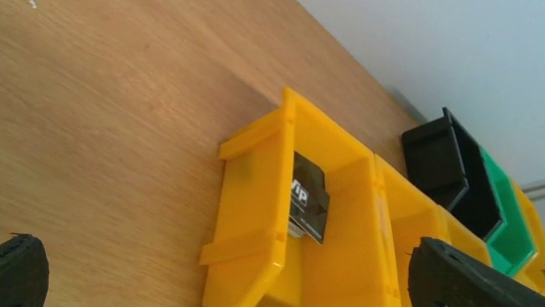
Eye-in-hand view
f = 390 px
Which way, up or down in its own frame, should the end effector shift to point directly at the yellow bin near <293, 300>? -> down
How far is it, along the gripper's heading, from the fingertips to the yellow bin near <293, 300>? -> approx. 15 centimetres
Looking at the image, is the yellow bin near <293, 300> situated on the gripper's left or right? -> right
